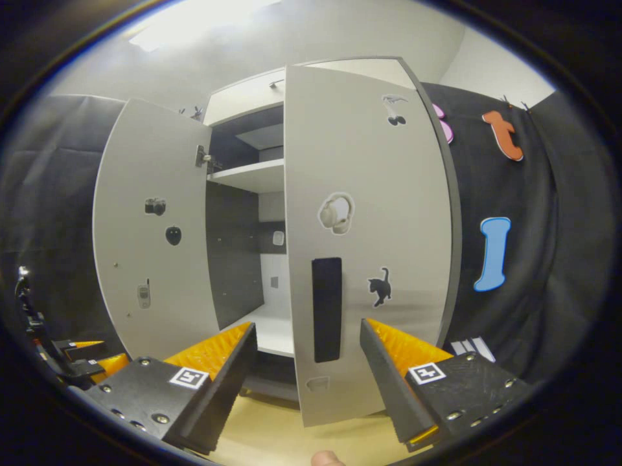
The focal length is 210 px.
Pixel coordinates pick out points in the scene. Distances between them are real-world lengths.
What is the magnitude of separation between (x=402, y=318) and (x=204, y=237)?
0.444 meters

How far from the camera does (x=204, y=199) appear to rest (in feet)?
1.407

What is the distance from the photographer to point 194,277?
39.0 centimetres

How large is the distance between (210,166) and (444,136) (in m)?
0.511

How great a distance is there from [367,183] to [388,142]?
0.090 meters

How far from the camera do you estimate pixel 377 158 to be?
273mm

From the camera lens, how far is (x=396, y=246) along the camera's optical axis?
0.278 metres

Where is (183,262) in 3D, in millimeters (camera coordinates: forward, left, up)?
(362, 261, -67)

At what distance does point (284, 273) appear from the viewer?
2.338ft

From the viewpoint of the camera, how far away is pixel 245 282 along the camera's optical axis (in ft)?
2.018

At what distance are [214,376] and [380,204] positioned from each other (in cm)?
28.0

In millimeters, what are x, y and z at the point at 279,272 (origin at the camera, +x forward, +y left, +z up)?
(717, 111, -161)

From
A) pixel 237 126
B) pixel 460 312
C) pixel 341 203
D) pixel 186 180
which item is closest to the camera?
pixel 341 203

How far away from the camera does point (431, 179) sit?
27.8 centimetres

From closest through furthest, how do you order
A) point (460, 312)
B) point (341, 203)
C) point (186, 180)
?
point (341, 203) < point (186, 180) < point (460, 312)

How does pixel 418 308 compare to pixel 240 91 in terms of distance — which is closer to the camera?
pixel 418 308

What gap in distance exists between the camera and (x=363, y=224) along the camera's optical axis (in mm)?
275

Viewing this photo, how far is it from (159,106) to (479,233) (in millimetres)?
976

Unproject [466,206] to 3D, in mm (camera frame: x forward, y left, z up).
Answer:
(565, -536, 106)

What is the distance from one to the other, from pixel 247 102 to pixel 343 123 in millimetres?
294

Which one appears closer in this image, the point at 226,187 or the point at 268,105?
the point at 268,105

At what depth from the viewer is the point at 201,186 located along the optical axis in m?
0.416

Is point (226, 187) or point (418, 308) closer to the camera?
point (418, 308)
